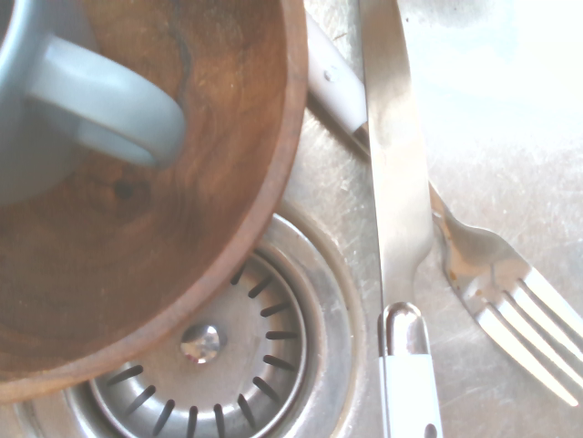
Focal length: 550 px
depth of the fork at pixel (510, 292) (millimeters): 193
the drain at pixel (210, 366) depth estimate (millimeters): 206
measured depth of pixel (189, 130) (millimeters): 182
